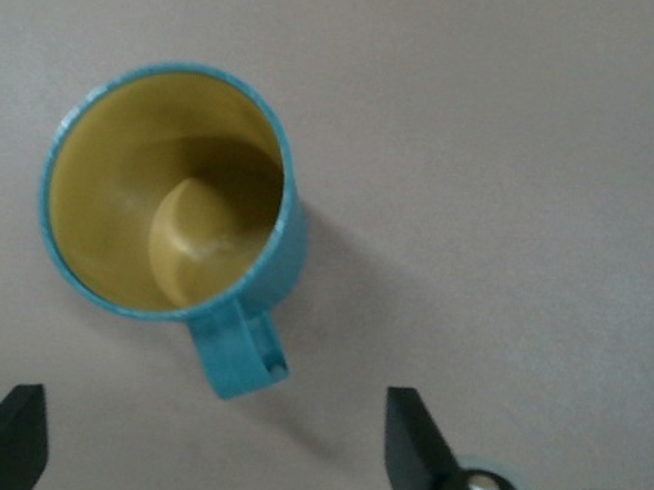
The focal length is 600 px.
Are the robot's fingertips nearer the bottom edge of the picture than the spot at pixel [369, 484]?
No.

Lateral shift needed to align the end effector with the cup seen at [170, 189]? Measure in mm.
For the cup seen at [170, 189]: 28 mm to the left.

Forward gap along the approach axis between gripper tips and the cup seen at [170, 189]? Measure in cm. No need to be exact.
About 12 cm.

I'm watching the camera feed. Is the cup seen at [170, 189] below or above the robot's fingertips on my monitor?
In the shot, the cup seen at [170, 189] is above the robot's fingertips.

